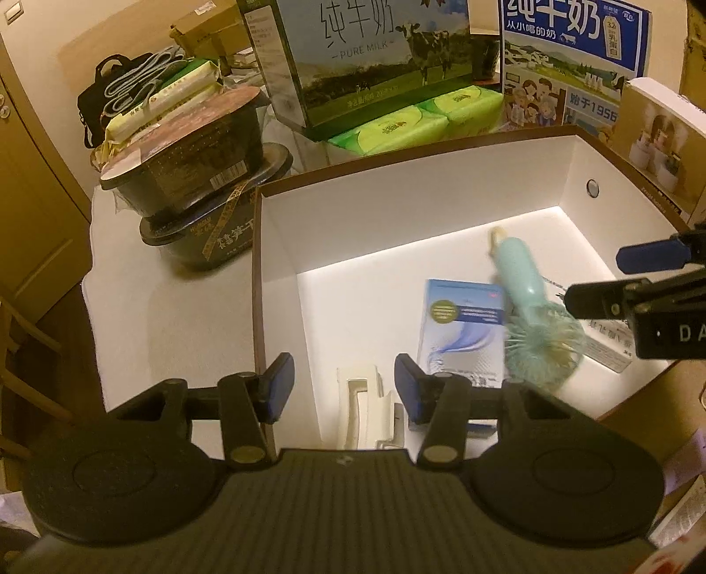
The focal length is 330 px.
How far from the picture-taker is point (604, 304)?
0.115 m

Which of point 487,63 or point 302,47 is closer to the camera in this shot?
point 302,47

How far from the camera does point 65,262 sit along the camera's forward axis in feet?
3.887

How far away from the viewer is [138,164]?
0.263m

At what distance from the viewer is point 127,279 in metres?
0.416

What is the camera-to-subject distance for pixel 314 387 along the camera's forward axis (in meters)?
0.270

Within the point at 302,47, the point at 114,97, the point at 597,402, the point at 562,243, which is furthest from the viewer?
the point at 114,97

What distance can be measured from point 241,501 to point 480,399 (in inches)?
2.78

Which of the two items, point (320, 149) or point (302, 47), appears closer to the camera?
point (302, 47)

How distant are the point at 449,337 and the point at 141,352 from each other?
1.083ft

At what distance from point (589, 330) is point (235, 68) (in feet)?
3.917

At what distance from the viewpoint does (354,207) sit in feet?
0.980

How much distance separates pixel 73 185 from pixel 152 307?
4.091 feet

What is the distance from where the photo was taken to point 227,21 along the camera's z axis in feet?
2.791

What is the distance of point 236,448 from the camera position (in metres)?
0.062

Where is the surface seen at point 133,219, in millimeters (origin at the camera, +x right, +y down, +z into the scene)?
(-394, -114, 521)

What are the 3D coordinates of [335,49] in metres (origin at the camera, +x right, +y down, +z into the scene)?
(-0.009, -0.240, 0.282)

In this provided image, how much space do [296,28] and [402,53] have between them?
13.9 cm

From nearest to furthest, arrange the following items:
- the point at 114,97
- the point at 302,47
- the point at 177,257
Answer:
the point at 302,47 < the point at 177,257 < the point at 114,97

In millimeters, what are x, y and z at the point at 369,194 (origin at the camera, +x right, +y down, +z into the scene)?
(23, -78, 289)

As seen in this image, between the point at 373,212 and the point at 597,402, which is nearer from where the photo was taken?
the point at 597,402

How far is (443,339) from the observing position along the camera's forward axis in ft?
0.762

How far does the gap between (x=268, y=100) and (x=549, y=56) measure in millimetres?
386
